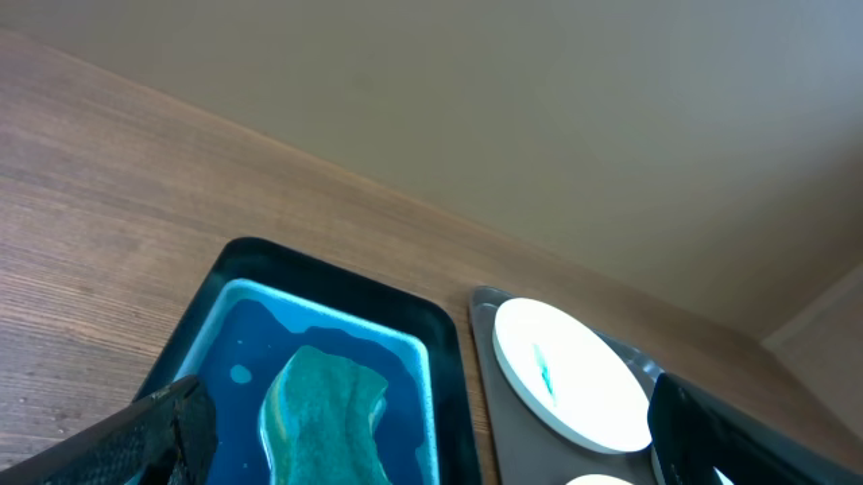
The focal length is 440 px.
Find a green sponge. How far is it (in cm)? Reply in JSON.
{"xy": [321, 408], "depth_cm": 24.6}
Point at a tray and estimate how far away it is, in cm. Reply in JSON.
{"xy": [541, 460], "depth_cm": 34.3}
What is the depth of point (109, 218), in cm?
32.3
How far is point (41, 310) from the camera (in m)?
0.245
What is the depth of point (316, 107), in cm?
56.0
